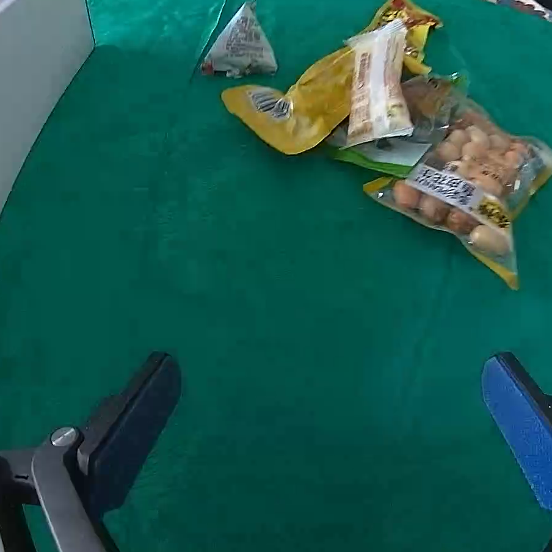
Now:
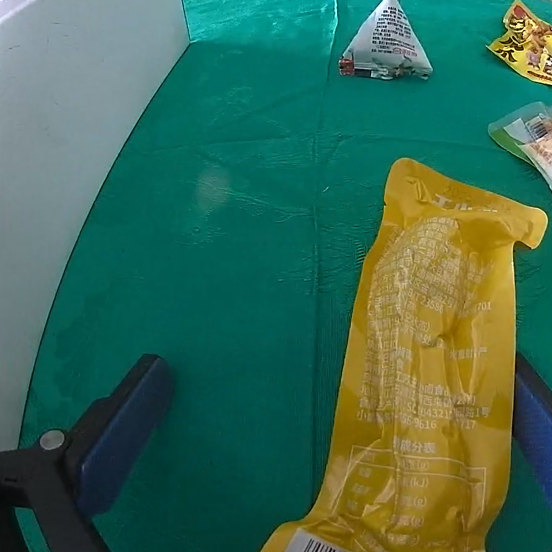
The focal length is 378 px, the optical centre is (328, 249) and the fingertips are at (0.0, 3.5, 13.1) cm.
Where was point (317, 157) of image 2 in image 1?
[166, 148]
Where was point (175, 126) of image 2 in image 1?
[72, 125]
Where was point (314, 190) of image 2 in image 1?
[159, 175]
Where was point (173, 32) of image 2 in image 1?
[77, 42]
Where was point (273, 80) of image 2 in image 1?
[149, 82]
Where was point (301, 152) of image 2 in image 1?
[156, 147]
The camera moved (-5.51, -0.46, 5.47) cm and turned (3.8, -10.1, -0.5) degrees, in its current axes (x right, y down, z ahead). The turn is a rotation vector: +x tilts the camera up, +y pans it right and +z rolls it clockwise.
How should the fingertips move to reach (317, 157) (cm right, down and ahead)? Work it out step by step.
Match in image 1: (166, 148)
Lens distortion: too large to triangulate
Depth by eye ≈ 17.2 cm
Right of the camera = (x - centre x) * depth / focal length = (317 - 328) * 17.2 / 378 = -0.5 cm
Down from the camera = (y - centre y) * depth / focal length = (157 - 249) * 17.2 / 378 = -4.2 cm
Offset = (right, down, depth) - fingertips = (-0.5, -4.2, 17.2) - (0.0, 3.5, 13.1) = (-0.5, -7.7, 4.1) cm
Between the fingers? no
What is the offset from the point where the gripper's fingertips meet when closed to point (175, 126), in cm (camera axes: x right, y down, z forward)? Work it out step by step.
Match in image 1: (72, 125)
Lens distortion: too large to triangulate
Depth by eye ≈ 19.2 cm
Right of the camera ≈ -8.6 cm
Down from the camera ≈ -7.0 cm
Offset = (right, down, depth) - fingertips = (-8.6, -7.0, 19.2) - (0.0, 3.5, 13.1) = (-8.6, -10.5, 6.1) cm
Between the fingers? no
